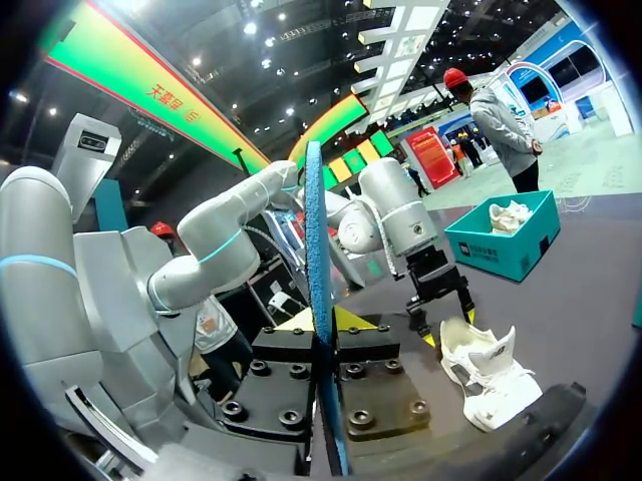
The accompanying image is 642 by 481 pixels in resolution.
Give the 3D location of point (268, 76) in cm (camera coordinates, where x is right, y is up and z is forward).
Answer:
(-156.8, 422.3, 456.9)

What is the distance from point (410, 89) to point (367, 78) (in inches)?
89.27

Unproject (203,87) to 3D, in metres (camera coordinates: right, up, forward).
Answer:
(-3.166, 3.697, 3.896)

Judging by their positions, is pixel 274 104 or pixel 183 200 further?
pixel 183 200

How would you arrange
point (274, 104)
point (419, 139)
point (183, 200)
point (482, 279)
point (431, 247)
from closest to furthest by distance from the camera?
1. point (431, 247)
2. point (482, 279)
3. point (274, 104)
4. point (183, 200)
5. point (419, 139)

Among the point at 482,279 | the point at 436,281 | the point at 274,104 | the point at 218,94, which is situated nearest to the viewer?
the point at 436,281

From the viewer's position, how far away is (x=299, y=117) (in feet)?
22.03

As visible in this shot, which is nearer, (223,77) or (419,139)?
(223,77)

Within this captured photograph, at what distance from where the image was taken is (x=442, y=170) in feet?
21.66

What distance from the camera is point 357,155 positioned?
24.474ft

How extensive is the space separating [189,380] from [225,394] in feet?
4.46

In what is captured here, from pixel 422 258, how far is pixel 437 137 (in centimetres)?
801.3

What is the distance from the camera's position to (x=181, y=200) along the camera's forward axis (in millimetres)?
6091

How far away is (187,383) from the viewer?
40.4 cm

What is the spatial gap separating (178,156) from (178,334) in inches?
271.92

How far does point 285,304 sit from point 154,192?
6.95 meters

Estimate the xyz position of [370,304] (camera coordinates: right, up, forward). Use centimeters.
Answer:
(19.2, -31.5, 85.4)

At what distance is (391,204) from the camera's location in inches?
14.14

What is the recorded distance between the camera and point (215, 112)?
15.387 feet

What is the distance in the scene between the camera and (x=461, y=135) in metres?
5.99

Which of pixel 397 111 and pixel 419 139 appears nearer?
pixel 419 139

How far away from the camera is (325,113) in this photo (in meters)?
6.80

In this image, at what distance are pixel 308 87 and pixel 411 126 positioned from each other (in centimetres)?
450.4
